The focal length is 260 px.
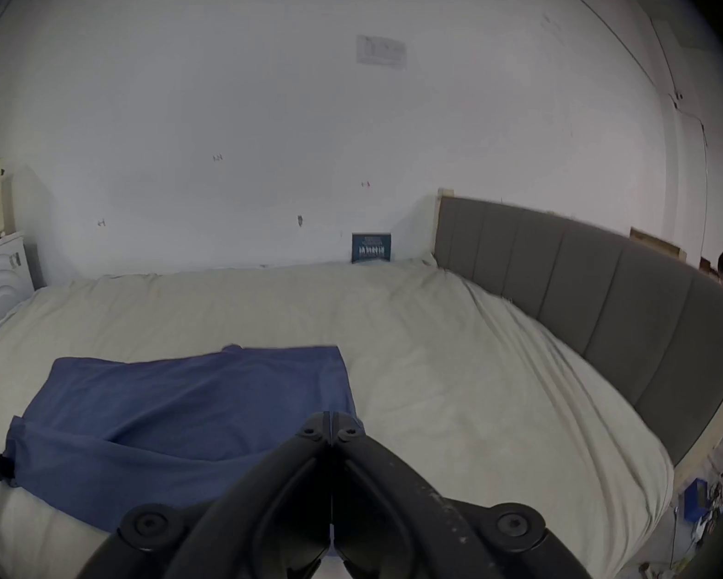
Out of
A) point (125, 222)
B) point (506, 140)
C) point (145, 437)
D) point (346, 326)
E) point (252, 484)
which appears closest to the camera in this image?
point (252, 484)

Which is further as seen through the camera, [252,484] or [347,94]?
[347,94]

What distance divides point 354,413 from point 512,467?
0.241m

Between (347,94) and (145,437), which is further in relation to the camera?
(347,94)

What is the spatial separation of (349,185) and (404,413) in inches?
36.39

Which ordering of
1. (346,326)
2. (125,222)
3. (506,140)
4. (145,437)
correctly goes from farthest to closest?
(506,140)
(125,222)
(346,326)
(145,437)

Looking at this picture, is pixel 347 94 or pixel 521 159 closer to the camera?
pixel 347 94

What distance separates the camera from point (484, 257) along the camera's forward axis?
771mm

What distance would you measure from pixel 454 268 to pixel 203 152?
42.90 inches

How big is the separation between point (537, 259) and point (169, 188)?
1.311 meters

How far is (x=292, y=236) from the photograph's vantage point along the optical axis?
1.059 meters

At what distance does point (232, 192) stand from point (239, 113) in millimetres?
337

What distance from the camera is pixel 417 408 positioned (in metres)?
0.368

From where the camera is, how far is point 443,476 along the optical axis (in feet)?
0.864

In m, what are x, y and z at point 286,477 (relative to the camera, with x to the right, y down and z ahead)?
(-0.020, 0.054, 0.060)

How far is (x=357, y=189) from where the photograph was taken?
1053 millimetres

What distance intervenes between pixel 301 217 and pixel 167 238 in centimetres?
60.3

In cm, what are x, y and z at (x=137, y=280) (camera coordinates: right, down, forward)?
(-89.0, -4.5, 78.5)

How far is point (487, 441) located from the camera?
0.307 m

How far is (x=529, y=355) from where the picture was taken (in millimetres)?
456

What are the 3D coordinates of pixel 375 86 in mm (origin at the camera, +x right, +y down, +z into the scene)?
(78, -857, 900)

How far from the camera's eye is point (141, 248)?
886mm

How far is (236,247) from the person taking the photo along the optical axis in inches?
39.84
